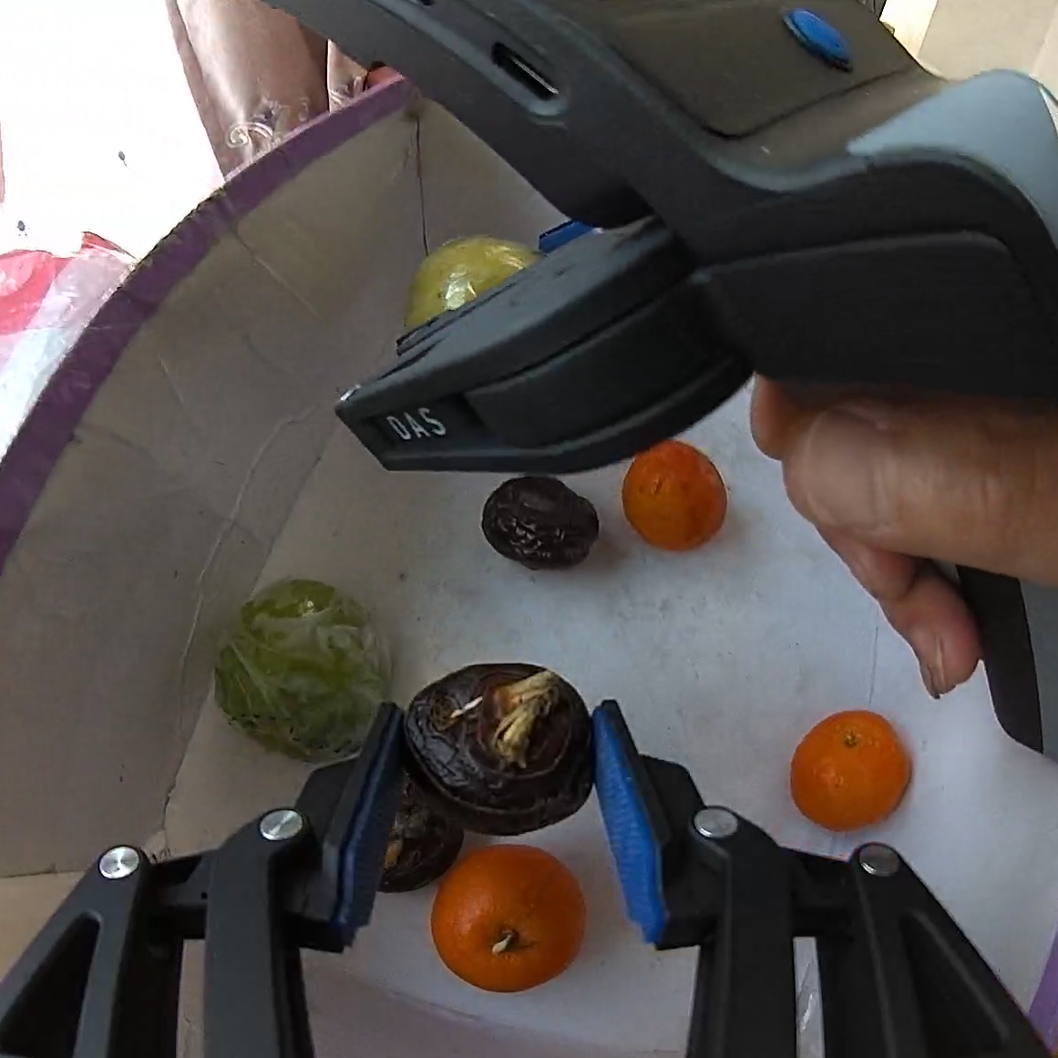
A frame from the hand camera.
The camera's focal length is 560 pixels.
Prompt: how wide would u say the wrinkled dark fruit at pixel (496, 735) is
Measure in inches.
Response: About 1.4 inches.

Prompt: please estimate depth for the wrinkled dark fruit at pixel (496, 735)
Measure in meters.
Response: Its depth is about 0.106 meters.

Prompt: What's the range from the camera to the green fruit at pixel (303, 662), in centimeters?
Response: I'd say 15.3 centimeters.

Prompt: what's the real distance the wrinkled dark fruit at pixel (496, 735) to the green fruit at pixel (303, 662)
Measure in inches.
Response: The distance is about 2.9 inches.

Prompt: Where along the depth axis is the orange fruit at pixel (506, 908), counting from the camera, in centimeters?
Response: Estimated at 12.6 centimeters.

